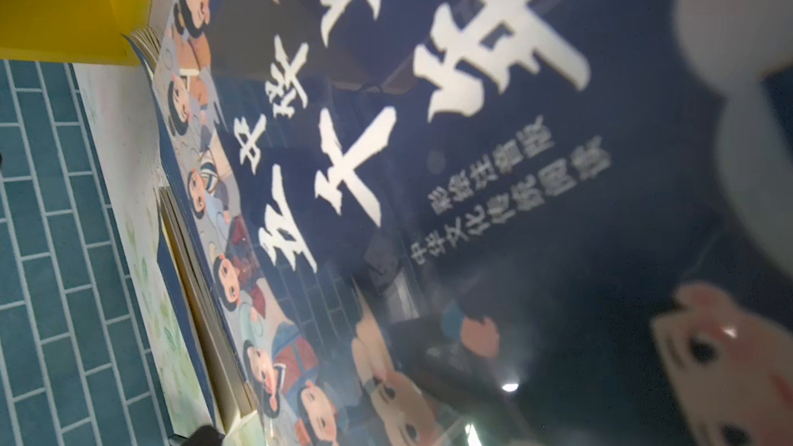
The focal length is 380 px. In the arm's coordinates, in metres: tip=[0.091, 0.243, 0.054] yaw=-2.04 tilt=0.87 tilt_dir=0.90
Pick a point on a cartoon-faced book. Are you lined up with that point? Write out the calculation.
Cartoon-faced book: at (413, 222)
Where the gripper would land if lowered vertically: (384, 434)
Gap right in the picture ≈ 0.006 m
Gap up in the picture ≈ 0.053 m
Picture right, in the arm's axes = (cos(yaw), sin(yaw)) = (cos(-2.04), sin(-2.04)) = (-0.452, -0.892)
Picture up, in the arm's axes = (-sin(yaw), cos(yaw)) = (0.892, -0.452)
Move = gap right × picture right + gap up × picture up = 0.006 × (-0.452, -0.892) + 0.053 × (0.892, -0.452) = (0.045, -0.029) m
Target = tip + move = (0.091, 0.243) + (0.045, -0.029) = (0.136, 0.214) m
Distance to move = √(0.045² + (-0.029)²) = 0.054 m
Lined up (within 0.02 m)? 0.054 ≥ 0.02, so no
